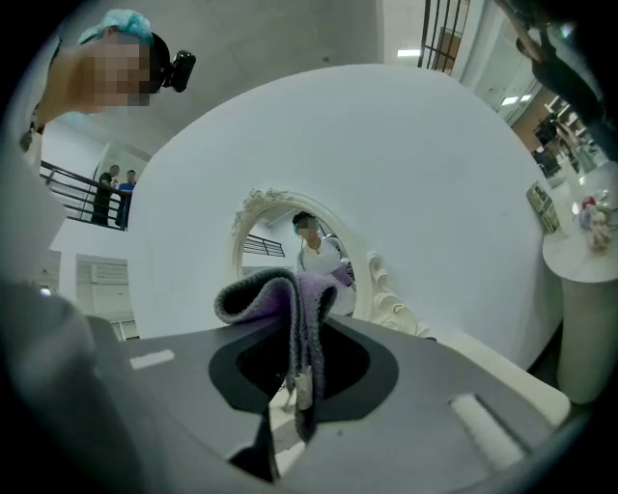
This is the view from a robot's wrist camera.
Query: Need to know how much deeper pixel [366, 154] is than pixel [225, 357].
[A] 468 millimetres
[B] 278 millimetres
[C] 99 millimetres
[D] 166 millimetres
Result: A
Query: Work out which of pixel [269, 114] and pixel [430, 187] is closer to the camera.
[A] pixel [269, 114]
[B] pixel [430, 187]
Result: B
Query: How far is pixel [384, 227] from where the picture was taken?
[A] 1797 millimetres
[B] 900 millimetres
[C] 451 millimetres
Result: C
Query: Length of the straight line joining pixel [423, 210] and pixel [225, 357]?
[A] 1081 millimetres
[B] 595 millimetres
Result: B
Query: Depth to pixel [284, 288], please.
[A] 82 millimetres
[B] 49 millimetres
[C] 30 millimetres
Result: A
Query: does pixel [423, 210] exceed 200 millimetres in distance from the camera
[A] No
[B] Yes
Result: B
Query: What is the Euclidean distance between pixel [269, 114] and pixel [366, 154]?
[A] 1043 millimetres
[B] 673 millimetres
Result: B
